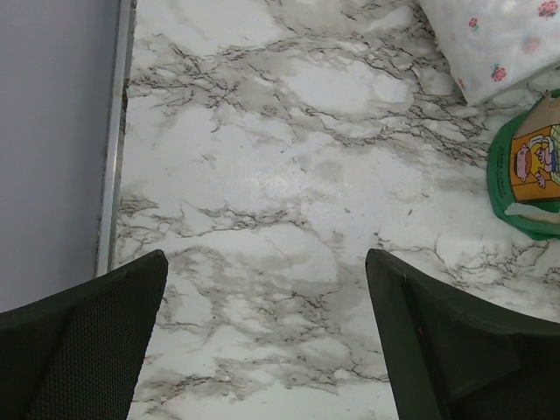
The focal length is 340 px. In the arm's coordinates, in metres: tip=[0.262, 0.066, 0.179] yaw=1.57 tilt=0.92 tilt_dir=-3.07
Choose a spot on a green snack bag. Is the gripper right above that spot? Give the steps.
Green snack bag: pixel (523, 157)
Spot straight below the gripper: (291, 243)
Gap right in the image ≈ 0.171 m
Gap up in the image ≈ 0.063 m
Image right, in the arm's axes = (cos(yaw), sin(yaw)) = (cos(1.57), sin(1.57)) = (0.001, 1.000)
Image up, in the arm's axes = (-sin(yaw), cos(yaw)) = (-1.000, 0.001)
Move = gap right × image right + gap up × image up = 0.171 × (0.001, 1.000) + 0.063 × (-1.000, 0.001) = (-0.063, 0.171) m
New position = tip + move = (0.262, 0.066) + (-0.063, 0.171) = (0.199, 0.237) m
Length of the move = √((-0.063)² + 0.171²) = 0.182 m
Lined up (within 0.02 m)? 0.182 ≥ 0.02, so no
